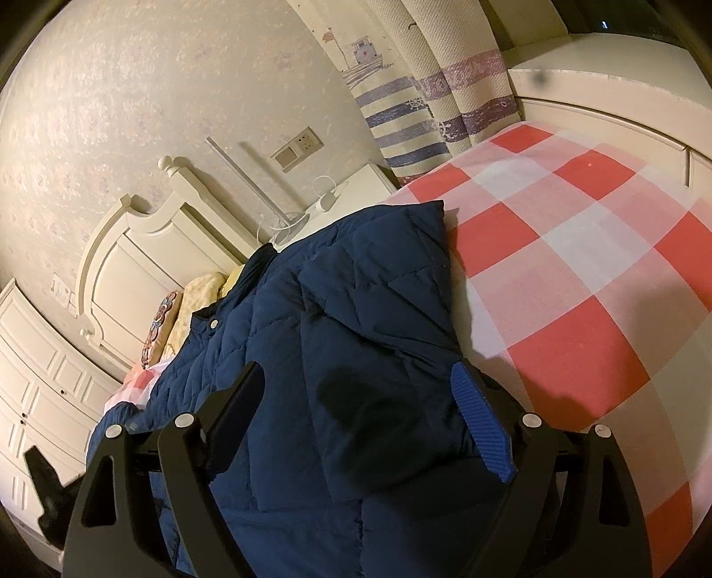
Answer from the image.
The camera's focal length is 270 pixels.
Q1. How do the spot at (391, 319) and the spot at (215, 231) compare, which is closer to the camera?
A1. the spot at (391, 319)

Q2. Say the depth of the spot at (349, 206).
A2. approx. 75.3 centimetres

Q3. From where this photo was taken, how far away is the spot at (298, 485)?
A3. approx. 11.2 centimetres

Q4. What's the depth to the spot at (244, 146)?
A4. approx. 82.2 centimetres

